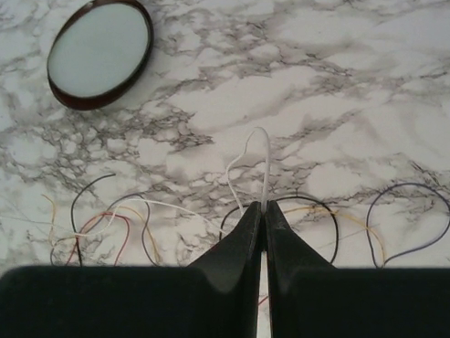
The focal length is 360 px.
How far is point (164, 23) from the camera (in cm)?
57.8
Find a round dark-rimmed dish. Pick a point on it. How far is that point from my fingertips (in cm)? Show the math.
Where the fingertips would meet: pixel (256, 208), depth ≈ 14.9 cm
Round dark-rimmed dish: pixel (74, 101), depth ≈ 56.0 cm
Ahead = object depth − fingertip depth = 56.0 − 14.9 = 41.1 cm
Right of the fingertips ≈ -30.2 cm
Down from the fingertips ≈ -11.8 cm
Total distance = √(ahead² + right² + down²) = √(41.1² + (-30.2)² + (-11.8)²) = 52.3 cm
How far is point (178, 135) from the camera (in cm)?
51.9
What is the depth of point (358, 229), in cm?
41.7
